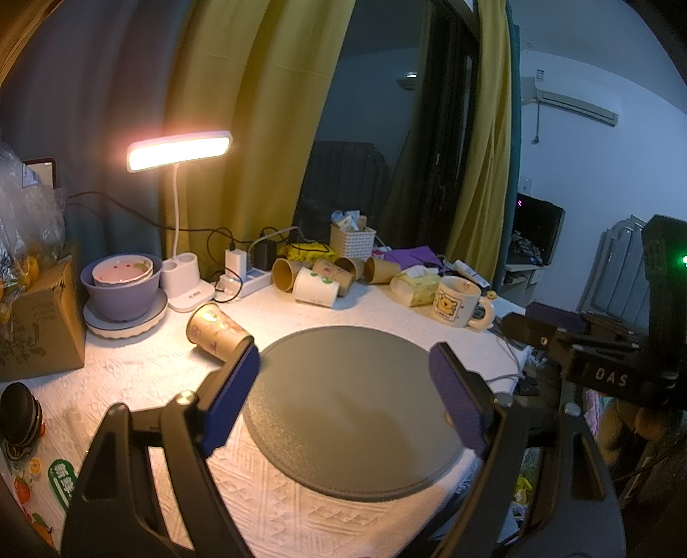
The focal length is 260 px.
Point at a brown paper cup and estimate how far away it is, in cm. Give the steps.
Position in the image: (325, 268)
Opposite edges: (319, 259), (349, 288)
Apparent size = √((349 − 319)² + (288 − 259)²) = 42 px
True size ≈ 9.3 cm
Depth = focal length × true size / apparent size = 260 × 9.3 / 42 = 57.6 cm
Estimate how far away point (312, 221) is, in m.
0.84
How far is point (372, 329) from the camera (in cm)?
47.8
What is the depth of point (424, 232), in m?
1.27
